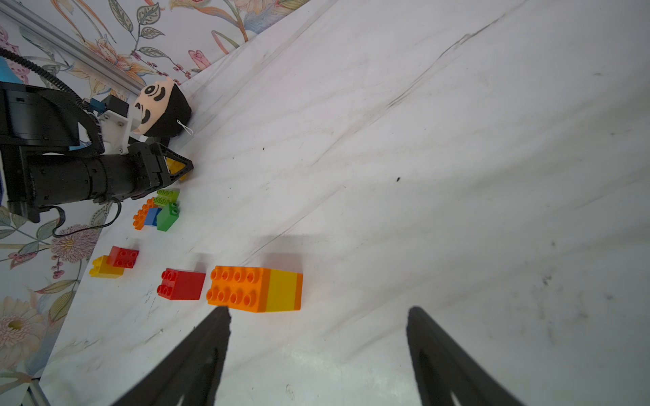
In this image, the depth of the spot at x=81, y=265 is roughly 59.7 cm.
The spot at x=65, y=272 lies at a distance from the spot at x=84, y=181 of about 50.3 cm.
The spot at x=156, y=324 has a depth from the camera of 33.3 cm.
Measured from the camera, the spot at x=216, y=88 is 49.8 cm away.
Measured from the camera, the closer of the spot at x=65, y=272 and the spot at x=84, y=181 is the spot at x=84, y=181.
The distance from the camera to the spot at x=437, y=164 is 19.8 cm.
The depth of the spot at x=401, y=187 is 20.8 cm.
